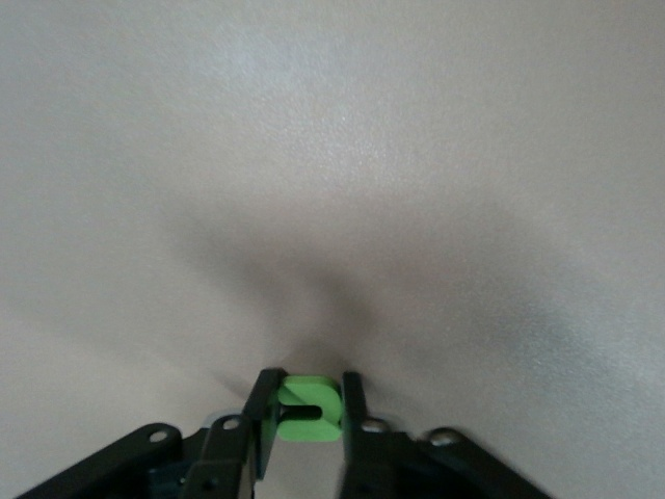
Prompt: Give the depth of pixel (553,130) relative to the camera. Answer in m. A rough figure will do.
Response: 0.14 metres

Prompt: pixel (106,120) further from lens than pixel (52,469)
Reply YES or NO.
Response: NO

Prompt: If I'm looking through this camera, how far away is the small green letter at (310,409) in m? A rough figure will do.
Response: 0.16 metres

Prompt: How far does the camera sit from pixel (446,155) in m? A rough figure will do.
Response: 0.14 metres

Prompt: Estimate the distance between the camera and pixel (34,268). Answer in m. A rough figure will do.
Response: 0.16 metres

Prompt: Let me know the depth of pixel (247,105). Answer in m. A rough figure will do.
Response: 0.15 metres

Prompt: Next, the distance between pixel (34,268) and the small green letter at (310,409). Answer in m. A rough figure will do.
Response: 0.12 metres

